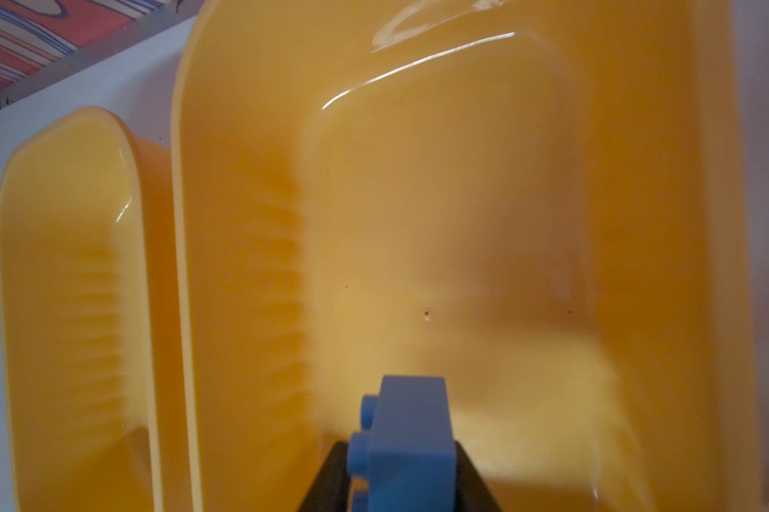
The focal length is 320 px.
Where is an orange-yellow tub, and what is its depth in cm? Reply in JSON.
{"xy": [458, 176], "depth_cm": 14.0}
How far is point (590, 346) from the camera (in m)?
0.12
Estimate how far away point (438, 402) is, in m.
0.09
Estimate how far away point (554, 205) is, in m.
0.12
